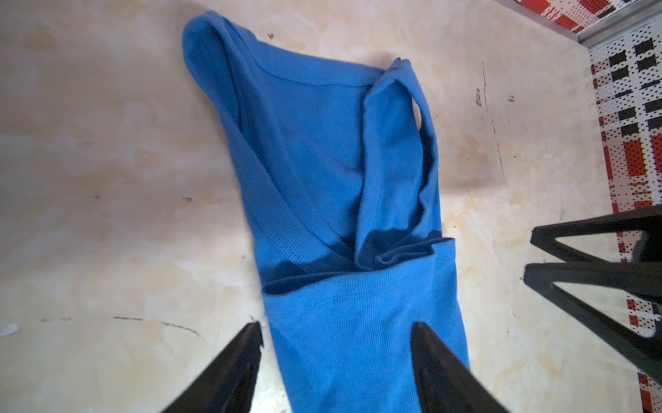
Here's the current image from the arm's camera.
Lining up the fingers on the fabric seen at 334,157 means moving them 0.3cm right and 3.1cm up.
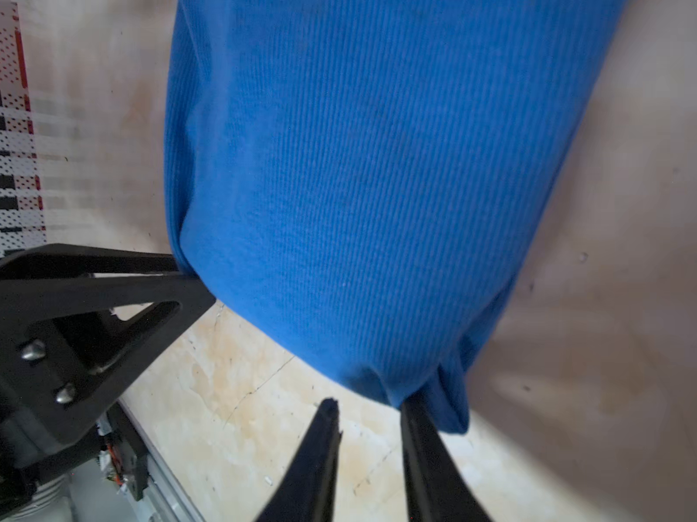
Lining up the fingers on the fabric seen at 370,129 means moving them 0.2cm right and 8.0cm up.
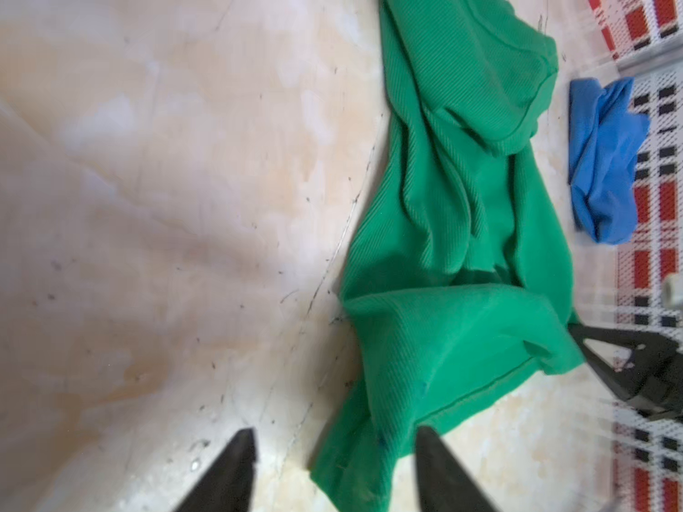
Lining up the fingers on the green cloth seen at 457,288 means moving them 6.7cm right and 0.8cm up.
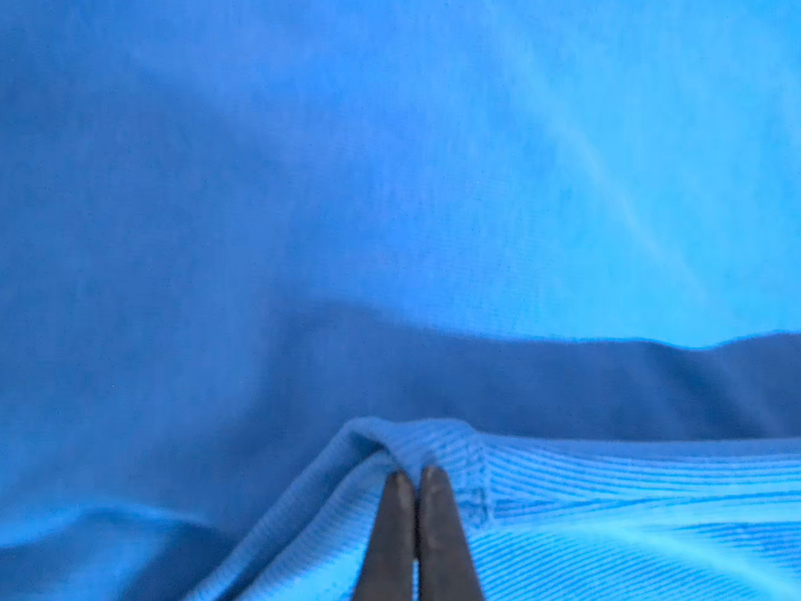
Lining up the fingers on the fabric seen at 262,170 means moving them 4.6cm left and 5.3cm up.
